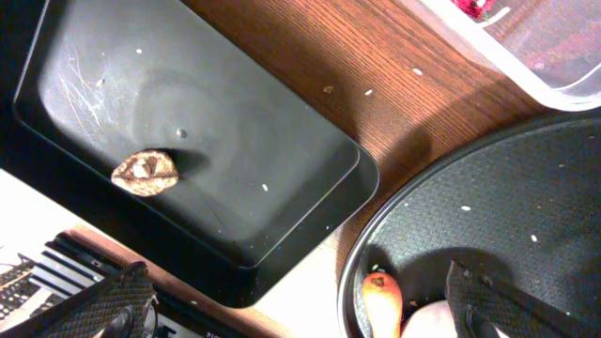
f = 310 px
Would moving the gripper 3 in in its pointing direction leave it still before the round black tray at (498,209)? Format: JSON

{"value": true}

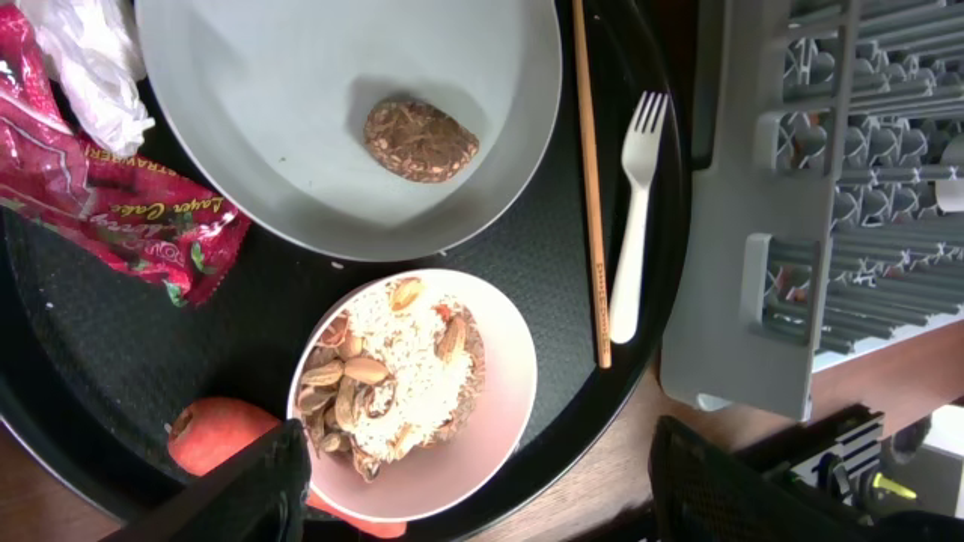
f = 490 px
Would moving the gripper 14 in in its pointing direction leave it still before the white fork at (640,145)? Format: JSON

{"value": false}

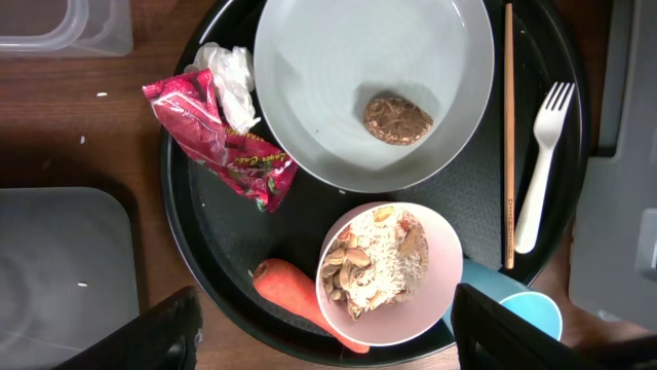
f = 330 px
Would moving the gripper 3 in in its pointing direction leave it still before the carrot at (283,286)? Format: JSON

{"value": true}

